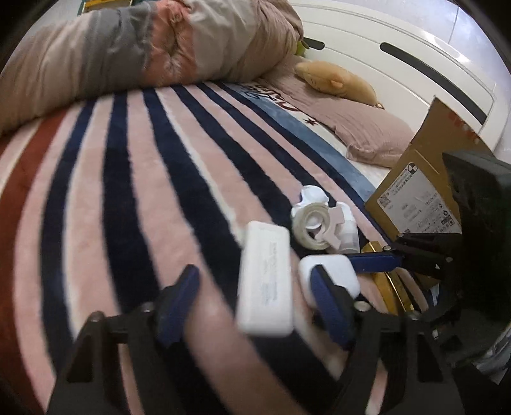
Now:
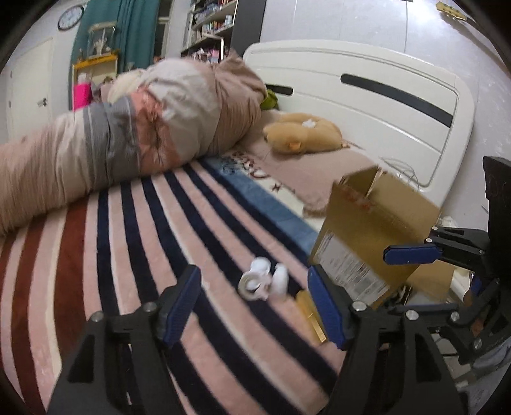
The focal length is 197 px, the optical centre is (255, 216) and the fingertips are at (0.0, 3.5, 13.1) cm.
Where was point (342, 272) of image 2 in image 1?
[420, 221]
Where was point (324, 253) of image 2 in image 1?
[397, 195]
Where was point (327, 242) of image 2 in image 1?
[405, 179]
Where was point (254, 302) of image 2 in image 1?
[313, 250]
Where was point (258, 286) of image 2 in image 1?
[320, 226]
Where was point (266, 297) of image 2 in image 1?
[339, 243]
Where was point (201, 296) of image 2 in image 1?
[221, 231]
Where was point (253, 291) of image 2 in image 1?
[313, 233]
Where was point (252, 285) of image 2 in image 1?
[313, 223]
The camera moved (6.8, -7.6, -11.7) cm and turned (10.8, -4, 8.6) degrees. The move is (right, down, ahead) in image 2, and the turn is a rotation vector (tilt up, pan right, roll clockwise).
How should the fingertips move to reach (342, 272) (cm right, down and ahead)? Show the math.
Same point in image 1: (420, 221)
Lens distortion: too large to triangulate
Depth by eye: about 27.2 cm
Right of the camera: about 13.5 cm
Down from the camera: about 8.7 cm
From the fingertips = (right, down, depth) - fingertips = (13.5, 8.7, 27.2) - (0.0, 3.5, 13.1) = (13.5, 5.2, 14.1) cm
Between the fingers? no
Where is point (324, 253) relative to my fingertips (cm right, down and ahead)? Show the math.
Same point in image 1: (397, 195)
Lens distortion: too large to triangulate
Depth by eye: about 29.7 cm
Right of the camera: about 11.2 cm
Down from the camera: about 6.0 cm
From the fingertips = (right, down, depth) - fingertips = (11.2, 6.0, 29.7) - (0.0, 3.5, 13.1) = (11.2, 2.5, 16.6) cm
Between the fingers? no
